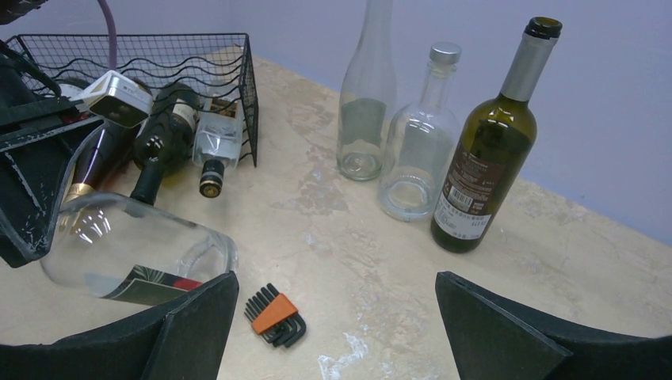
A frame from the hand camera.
**Question:** How far from the camera would you say the spot at 570,112 is (mm)? Format: JSON
**Answer:** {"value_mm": 511}

**Question:** How far is the spot at 469,31 from where the picture was taken (mm)? Format: JSON
**Answer:** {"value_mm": 547}

**Question:** Which object lies further away from the lens, the spot at 398,69 or the spot at 469,296? Format: JSON
**Answer:** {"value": "spot at 398,69"}

**Question:** At what distance from the camera does the spot at 230,221 appear (mm)? Format: JSON
**Answer:** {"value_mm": 495}

**Question:** In this picture, how far from the camera is the spot at 285,293 (mm)? Format: JSON
**Answer:** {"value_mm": 417}

**Question:** Can you measure the spot at 54,188 to the spot at 469,31 (mm)? Format: JSON
**Answer:** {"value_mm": 574}

